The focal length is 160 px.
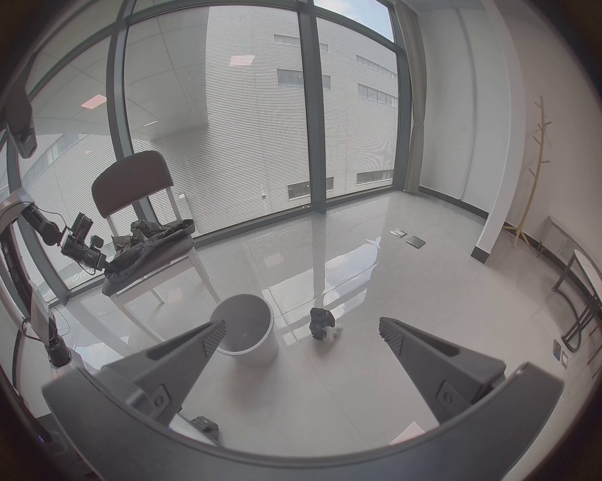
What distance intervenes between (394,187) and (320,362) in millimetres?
2428

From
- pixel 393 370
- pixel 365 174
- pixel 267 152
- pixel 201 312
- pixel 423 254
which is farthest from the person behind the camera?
pixel 365 174

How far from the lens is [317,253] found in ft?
3.585

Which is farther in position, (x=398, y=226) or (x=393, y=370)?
(x=398, y=226)

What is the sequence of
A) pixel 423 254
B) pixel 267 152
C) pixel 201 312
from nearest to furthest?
pixel 201 312 → pixel 423 254 → pixel 267 152

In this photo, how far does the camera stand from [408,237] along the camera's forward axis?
3.816 ft

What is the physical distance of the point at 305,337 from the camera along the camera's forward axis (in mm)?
630

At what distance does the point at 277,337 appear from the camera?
2.087ft

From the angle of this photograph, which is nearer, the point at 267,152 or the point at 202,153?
the point at 202,153

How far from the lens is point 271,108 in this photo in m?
1.084

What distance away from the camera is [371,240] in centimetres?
116.9

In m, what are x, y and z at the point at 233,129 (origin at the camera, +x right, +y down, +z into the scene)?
(-0.516, -0.848, 1.039)

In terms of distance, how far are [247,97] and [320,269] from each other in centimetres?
137.5

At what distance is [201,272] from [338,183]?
1602 millimetres

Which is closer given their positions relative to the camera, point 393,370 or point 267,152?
point 393,370

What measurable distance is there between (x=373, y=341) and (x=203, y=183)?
1.472m

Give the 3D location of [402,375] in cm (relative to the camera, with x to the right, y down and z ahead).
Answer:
(38.2, 51.0, 43.6)

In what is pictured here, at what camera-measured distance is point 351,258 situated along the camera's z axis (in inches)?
40.51

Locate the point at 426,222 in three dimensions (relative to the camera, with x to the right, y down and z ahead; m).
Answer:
(1.214, -0.175, 1.330)

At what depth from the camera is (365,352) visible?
21.49 inches

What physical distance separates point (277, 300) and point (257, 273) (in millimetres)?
243

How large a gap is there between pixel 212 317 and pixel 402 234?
138.1 centimetres

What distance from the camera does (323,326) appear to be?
553 millimetres
